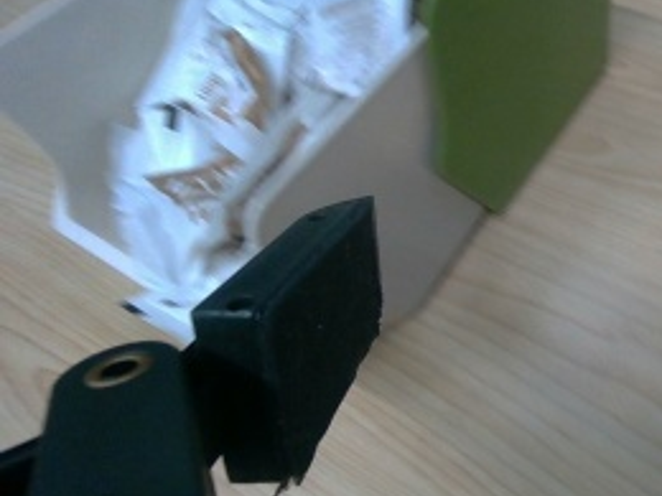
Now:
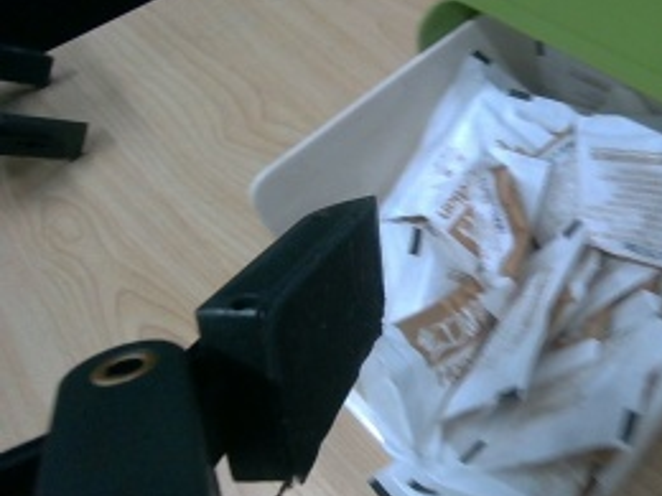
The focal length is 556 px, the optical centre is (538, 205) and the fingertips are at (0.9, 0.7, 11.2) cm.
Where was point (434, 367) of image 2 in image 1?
[183, 206]
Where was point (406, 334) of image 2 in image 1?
[153, 183]
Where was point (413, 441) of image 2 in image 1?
[169, 272]
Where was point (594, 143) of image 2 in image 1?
[321, 4]
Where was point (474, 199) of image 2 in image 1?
[219, 69]
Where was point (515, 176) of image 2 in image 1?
[253, 43]
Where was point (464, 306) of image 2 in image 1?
[228, 169]
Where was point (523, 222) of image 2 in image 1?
[264, 79]
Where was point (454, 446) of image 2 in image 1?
[216, 276]
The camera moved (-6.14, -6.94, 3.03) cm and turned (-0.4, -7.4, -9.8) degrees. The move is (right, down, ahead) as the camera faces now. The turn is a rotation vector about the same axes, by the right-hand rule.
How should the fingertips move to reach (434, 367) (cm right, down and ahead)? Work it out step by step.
Match in image 1: (183, 206)
Lens distortion: small
With the camera's turn undone = (183, 206) rotated by (0.4, 7.4, 9.8) degrees = (281, 152)
Parallax in y = 152 - 367 = -215 px
Pixels from centre = 152 - 205 = -53 px
Depth = (focal length * move down - pixels from centre * move ahead) / parallax = (556 * (-6.94) - (-53) * 3.03) / (-215) = (-3858.64 - (-160.59)) / (-215) = -3698.05 / (-215) = 17.2 cm
Right of the camera = (x - centre x) * depth / focal length = (434 - 538) * 17.2 / 556 = -3.2 cm
Down from the camera = (y - centre y) * depth / focal length = (367 - 205) * 17.2 / 556 = 5.0 cm
Offset = (right, down, depth) - fingertips = (-3.2, 5.0, 17.2) - (0.9, 0.7, 11.2) = (-4.1, 4.3, 6.0) cm
Would closing now pinch that exact spot? no
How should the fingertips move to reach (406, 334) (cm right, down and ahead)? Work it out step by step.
Match in image 1: (153, 183)
Lens distortion: small
With the camera's turn undone = (153, 183) rotated by (0.4, 7.4, 9.8) degrees = (259, 126)
Parallax in y = 126 - 334 = -208 px
Pixels from centre = 126 - 205 = -79 px
Depth = (focal length * move down - pixels from centre * move ahead) / parallax = (556 * (-6.94) - (-79) * 3.03) / (-208) = (-3858.64 - (-239.37)) / (-208) = -3619.27 / (-208) = 17.4 cm
Right of the camera = (x - centre x) * depth / focal length = (406 - 538) * 17.4 / 556 = -4.1 cm
Down from the camera = (y - centre y) * depth / focal length = (334 - 205) * 17.4 / 556 = 4.0 cm
Offset = (right, down, depth) - fingertips = (-4.1, 4.0, 17.4) - (0.9, 0.7, 11.2) = (-5.0, 3.3, 6.2) cm
Would closing now pinch that exact spot? no
